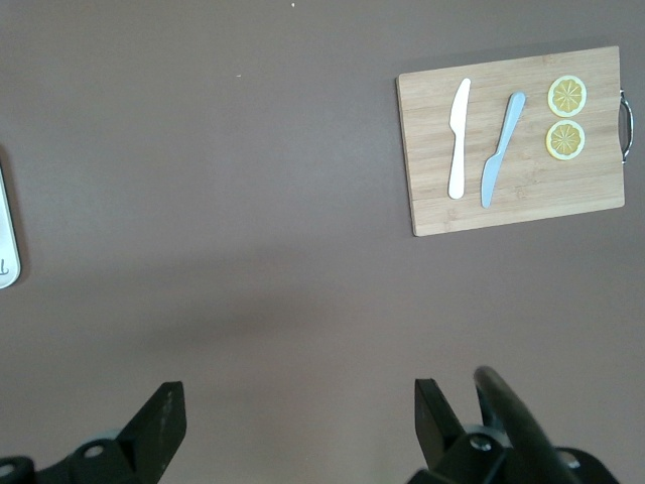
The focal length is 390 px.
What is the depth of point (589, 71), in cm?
56.6
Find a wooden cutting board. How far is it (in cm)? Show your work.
Location: (538, 186)
Edges: (405, 155), (618, 128)
Span in pixels = √((618 − 405)² + (155 − 128)²) = 215 px
Real span ≈ 32.5 cm
Depth = focal length × real span / span in pixels = 390 × 32.5 / 215 = 59.0 cm
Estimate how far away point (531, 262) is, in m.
0.607
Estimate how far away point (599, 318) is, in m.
0.622
